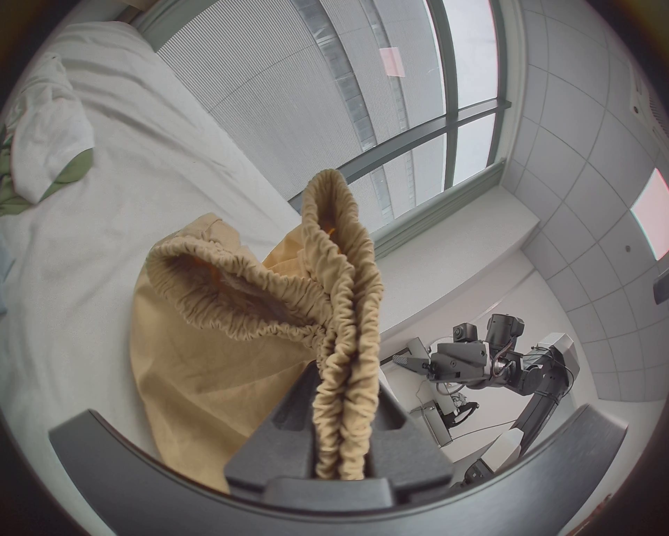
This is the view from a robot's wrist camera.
Could you figure out which of the spot at pixel (400, 304) and the spot at pixel (415, 120) is farther away?
Answer:
the spot at pixel (400, 304)
I need the actual distance from the spot at pixel (297, 159) to the spot at pixel (444, 246), not the on-screen one. Measure in meters. No need to be exact.
Answer:
approximately 1.8 m
depth of the spot at pixel (427, 302)
Measure in meters. No need to be exact.
Answer:
approximately 1.8 m
Please report the distance between the lens and the spot at pixel (444, 246). Measure in meters. No need to be exact.
Answer:
approximately 1.9 m
Can you tell me whether the spot at pixel (404, 348) or the spot at pixel (274, 203) is closer to the camera?
Answer:
the spot at pixel (274, 203)
Estimate how far from the lens the spot at pixel (297, 159) is. Measure in meters. No need to be exact.
Answer:
approximately 1.1 m
